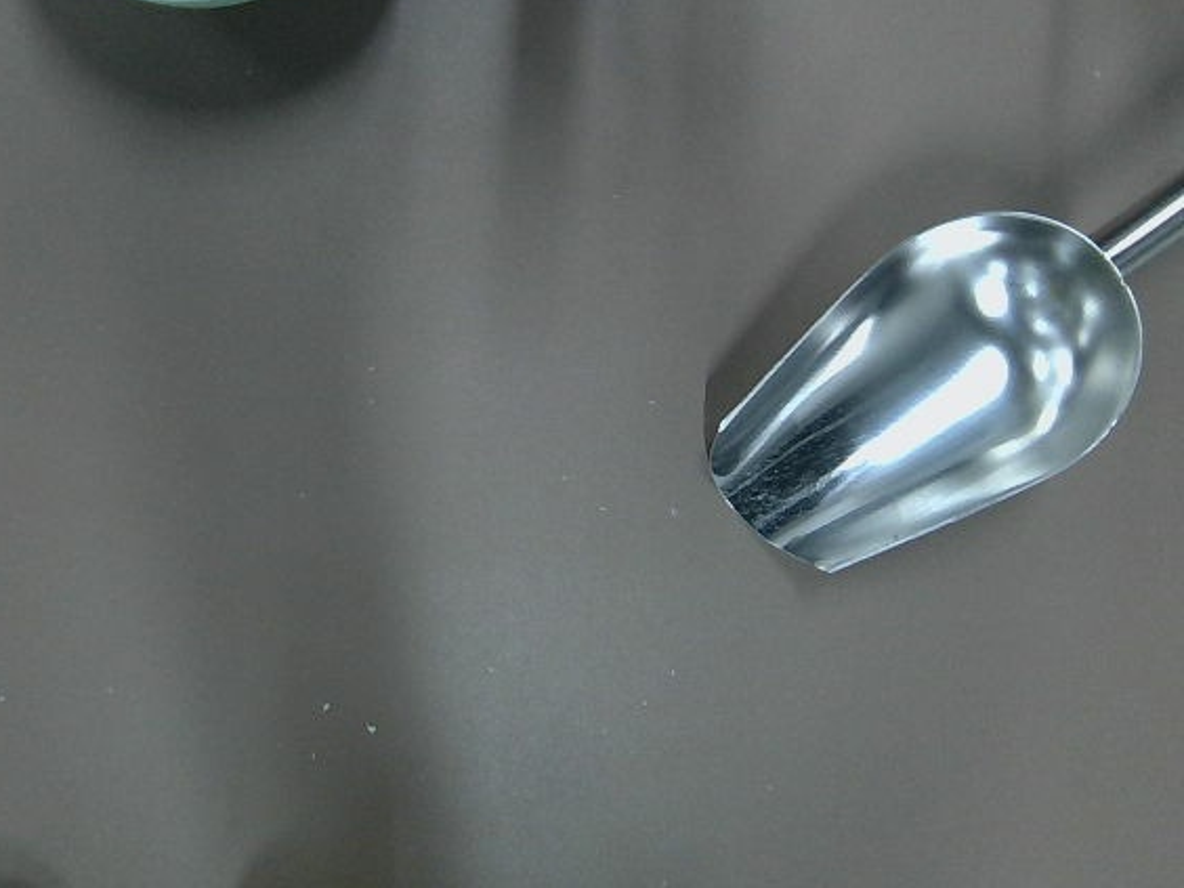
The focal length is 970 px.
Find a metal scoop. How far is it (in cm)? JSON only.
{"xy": [933, 397], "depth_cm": 34.7}
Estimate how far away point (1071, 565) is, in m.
0.379
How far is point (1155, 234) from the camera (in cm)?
32.4
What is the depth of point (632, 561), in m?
0.374
